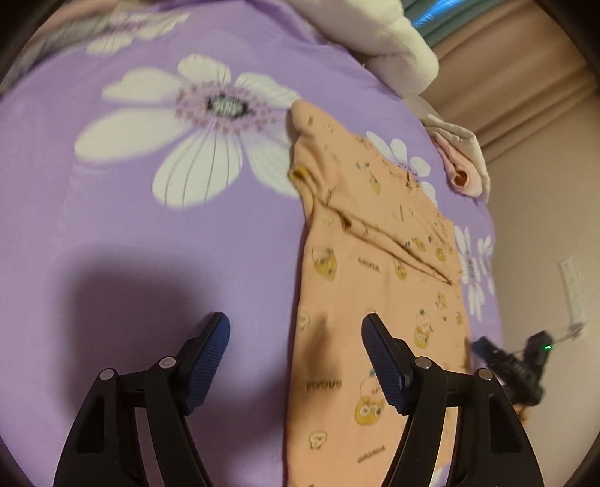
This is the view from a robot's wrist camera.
**Depth-wise, which is further back, the point at (335, 160) or the point at (471, 186)? Tell me briefly.**
The point at (471, 186) is the more distant one.

**Find a folded pink garment and give the pixel.**
(463, 169)

**Which lies at a shorter distance from the camera: the point at (390, 382) or the point at (168, 215)? Tell me briefly.**
The point at (390, 382) is nearer the lens.

